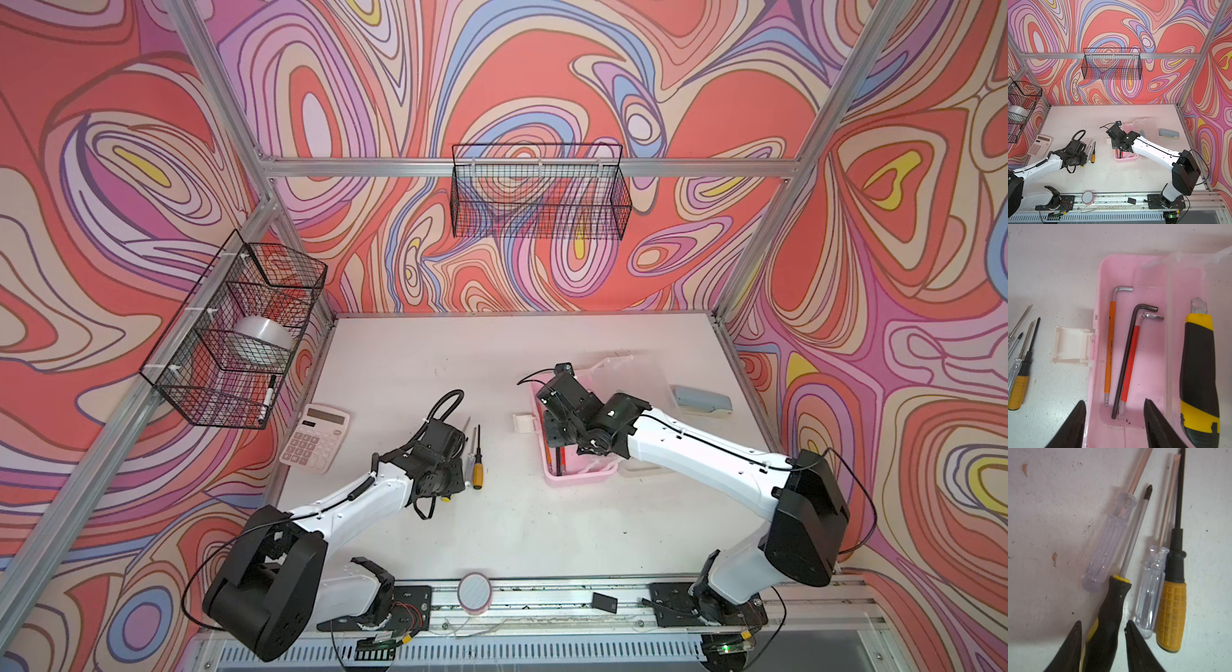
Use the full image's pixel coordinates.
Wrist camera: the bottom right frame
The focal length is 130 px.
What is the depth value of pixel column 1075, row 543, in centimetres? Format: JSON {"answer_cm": 9.7}
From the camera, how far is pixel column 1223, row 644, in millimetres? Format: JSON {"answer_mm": 158}
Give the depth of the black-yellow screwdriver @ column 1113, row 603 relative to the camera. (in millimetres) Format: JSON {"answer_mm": 98}
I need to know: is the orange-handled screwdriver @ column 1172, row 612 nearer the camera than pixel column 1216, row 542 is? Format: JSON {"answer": true}
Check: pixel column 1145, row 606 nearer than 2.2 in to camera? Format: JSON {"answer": false}
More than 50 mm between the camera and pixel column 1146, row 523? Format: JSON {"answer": true}
